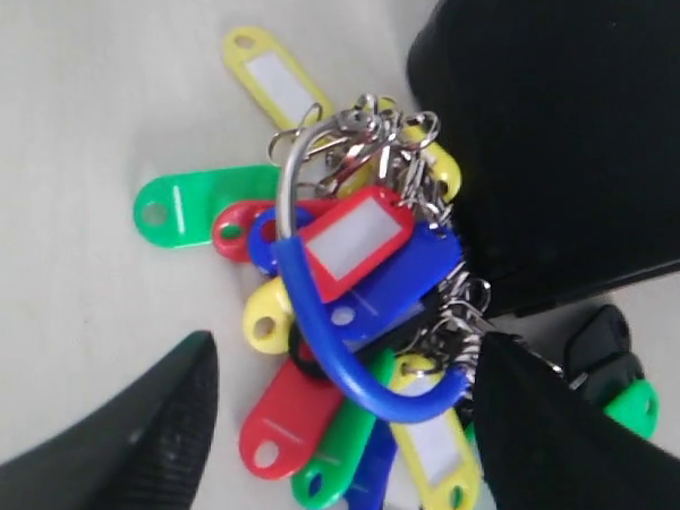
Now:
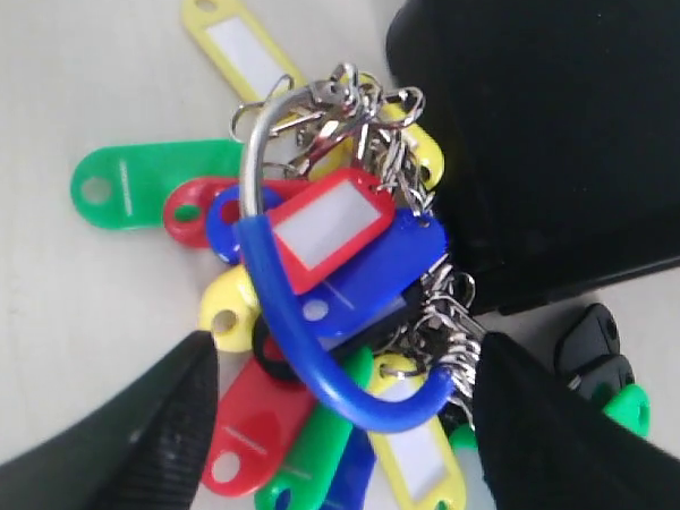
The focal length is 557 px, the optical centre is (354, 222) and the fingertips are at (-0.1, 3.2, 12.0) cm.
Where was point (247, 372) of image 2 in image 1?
[284, 371]
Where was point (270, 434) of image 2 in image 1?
[304, 426]
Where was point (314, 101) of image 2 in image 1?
[340, 129]
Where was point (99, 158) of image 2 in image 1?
[156, 185]
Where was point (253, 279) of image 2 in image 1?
[288, 290]
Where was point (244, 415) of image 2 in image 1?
[281, 409]
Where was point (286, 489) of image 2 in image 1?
[318, 473]
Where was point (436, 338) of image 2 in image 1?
[453, 339]
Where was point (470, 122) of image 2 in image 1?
[484, 139]
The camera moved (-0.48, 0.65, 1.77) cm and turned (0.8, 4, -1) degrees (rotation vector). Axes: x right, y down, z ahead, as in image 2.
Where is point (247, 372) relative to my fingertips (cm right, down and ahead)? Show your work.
Same point in image 1: (284, 371)
Lens distortion: small
With the camera's turn undone = (284, 371) rotated by (-0.8, -4, 1) degrees = (241, 380)
Shift in y = 380 - 372 = 8 px, too small to triangulate
Depth ≈ 13.6 cm
Right of the camera = (x - centre x) · depth / focal length = (247 - 354) · 13.6 / 557 = -2.6 cm
Down from the camera = (y - centre y) · depth / focal length = (372 - 222) · 13.6 / 557 = 3.7 cm
Offset = (right, down, depth) - fingertips = (-2.6, 3.7, 13.6) - (-0.1, 3.2, 12.0) = (-2.5, 0.5, 1.6) cm
Between the fingers? maybe
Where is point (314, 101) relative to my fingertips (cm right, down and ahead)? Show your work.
Same point in image 1: (340, 129)
Lens distortion: small
With the camera's turn undone = (340, 129) rotated by (-0.8, -4, 1) degrees = (303, 136)
Shift in y = 136 - 101 = 35 px
Pixels from centre = 136 - 222 = -86 px
Depth = (focal length · move down - pixels from centre · move ahead) / shift = (557 · 0.65 - (-86) · 1.77) / 35 = (362.05 - (-152.22)) / 35 = 514.27 / 35 = 14.7 cm
Right of the camera = (x - centre x) · depth / focal length = (314 - 354) · 14.7 / 557 = -1.1 cm
Down from the camera = (y - centre y) · depth / focal length = (101 - 222) · 14.7 / 557 = -3.2 cm
Offset = (right, down, depth) - fingertips = (-1.1, -3.2, 14.7) - (-0.1, 3.2, 12.0) = (-1.0, -6.4, 2.7) cm
Between the fingers? no
